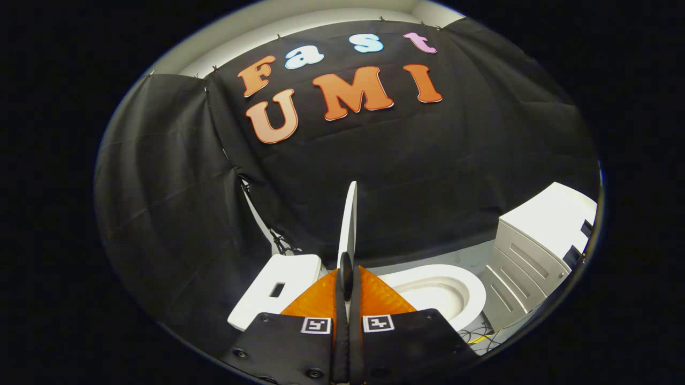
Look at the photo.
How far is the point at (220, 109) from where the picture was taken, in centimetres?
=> roughly 72.9 centimetres
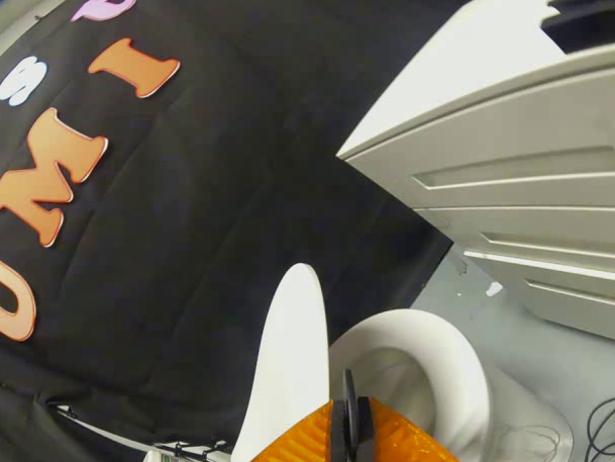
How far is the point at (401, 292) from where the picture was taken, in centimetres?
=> roughly 127.5 centimetres
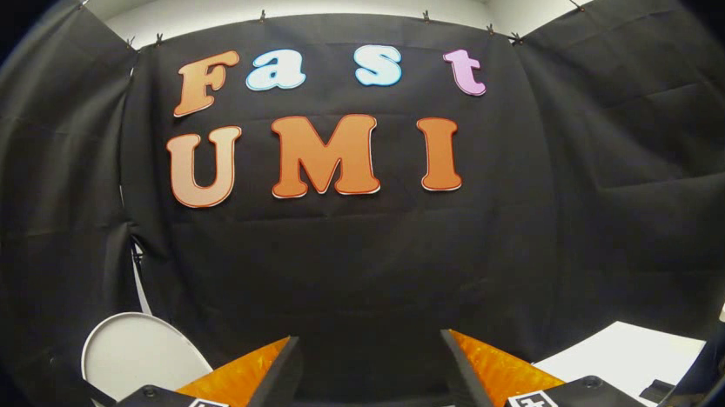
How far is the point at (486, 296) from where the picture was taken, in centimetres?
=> roughly 104.9 centimetres
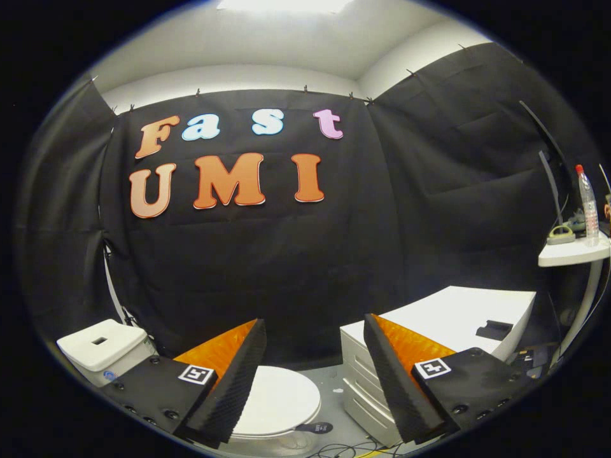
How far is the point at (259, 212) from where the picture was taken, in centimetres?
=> roughly 106.4 centimetres
